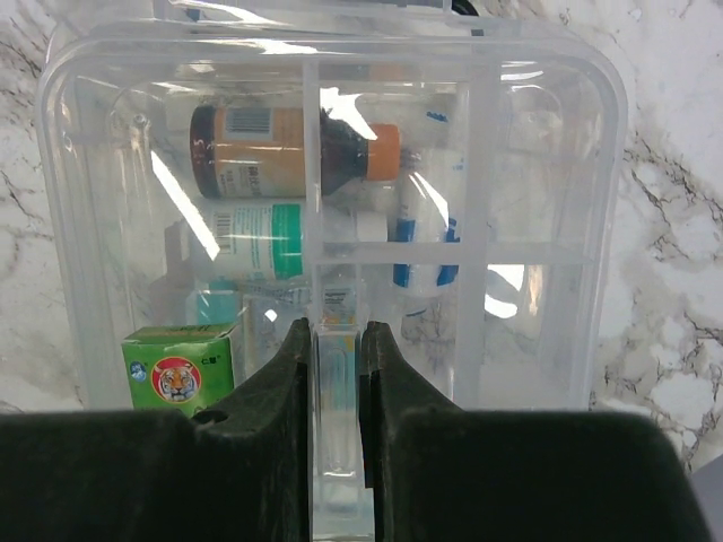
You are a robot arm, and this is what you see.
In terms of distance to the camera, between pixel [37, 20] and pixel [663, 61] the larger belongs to pixel [663, 61].
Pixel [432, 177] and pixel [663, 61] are 15.2 cm apart.
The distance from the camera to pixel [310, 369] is 9.9 cm.
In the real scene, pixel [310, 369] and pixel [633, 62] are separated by 26.6 cm, point to point.
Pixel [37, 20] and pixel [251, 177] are 13.5 cm apart.
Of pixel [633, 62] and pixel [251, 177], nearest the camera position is pixel [251, 177].
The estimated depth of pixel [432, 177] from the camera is 24.4 cm.
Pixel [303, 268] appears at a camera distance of 22.2 cm.
